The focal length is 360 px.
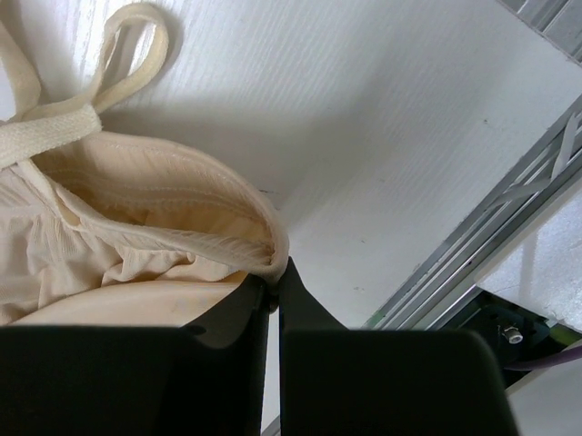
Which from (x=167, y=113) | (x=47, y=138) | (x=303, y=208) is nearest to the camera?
(x=47, y=138)

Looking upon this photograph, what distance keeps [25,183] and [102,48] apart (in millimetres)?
71

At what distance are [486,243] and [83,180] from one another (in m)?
0.25

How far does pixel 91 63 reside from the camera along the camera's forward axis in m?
0.16

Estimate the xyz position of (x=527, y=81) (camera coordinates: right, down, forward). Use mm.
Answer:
(115, -69, 171)

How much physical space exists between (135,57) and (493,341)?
0.30 meters

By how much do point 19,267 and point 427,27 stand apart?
242mm

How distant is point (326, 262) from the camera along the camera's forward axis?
0.750 feet

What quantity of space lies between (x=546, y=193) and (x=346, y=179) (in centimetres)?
12.7

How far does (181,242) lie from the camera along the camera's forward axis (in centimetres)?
15.8

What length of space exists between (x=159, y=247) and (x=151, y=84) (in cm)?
7.7

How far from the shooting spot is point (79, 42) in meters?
0.15

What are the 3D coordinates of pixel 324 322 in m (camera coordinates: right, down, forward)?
(0.007, 0.022, 0.080)

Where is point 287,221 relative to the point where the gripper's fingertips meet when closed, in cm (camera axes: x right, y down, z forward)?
(0.4, -1.8, 6.1)

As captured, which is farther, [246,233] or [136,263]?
[136,263]

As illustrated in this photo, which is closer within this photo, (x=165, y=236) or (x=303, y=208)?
(x=165, y=236)

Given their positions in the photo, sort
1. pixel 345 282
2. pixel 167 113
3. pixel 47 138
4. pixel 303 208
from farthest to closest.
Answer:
pixel 345 282 > pixel 303 208 > pixel 167 113 > pixel 47 138

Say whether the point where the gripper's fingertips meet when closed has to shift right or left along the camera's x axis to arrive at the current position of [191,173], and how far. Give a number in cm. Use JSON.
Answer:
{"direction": "left", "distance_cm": 3.8}

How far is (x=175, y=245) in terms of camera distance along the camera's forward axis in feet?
0.52

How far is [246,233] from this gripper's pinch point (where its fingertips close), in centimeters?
2.1

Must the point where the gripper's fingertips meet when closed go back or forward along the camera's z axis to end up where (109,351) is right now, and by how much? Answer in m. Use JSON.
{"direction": "back", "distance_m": 0.117}

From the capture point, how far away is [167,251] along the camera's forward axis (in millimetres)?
171

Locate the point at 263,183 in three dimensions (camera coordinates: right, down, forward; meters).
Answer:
(-0.015, -0.022, 0.196)

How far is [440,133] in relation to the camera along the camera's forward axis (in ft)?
0.60

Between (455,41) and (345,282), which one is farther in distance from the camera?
(345,282)

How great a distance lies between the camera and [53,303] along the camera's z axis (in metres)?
0.20

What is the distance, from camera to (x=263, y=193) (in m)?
0.20
